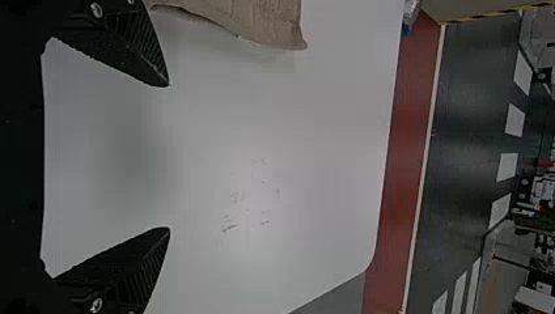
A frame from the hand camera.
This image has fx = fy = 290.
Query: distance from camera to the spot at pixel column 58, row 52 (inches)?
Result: 7.2
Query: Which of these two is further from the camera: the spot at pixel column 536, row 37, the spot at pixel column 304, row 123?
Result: spot at pixel column 536, row 37
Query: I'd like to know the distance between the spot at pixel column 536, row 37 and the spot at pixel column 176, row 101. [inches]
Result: 273.7
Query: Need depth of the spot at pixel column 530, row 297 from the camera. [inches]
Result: 341.7
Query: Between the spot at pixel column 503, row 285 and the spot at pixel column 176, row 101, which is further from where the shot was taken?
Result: spot at pixel column 503, row 285
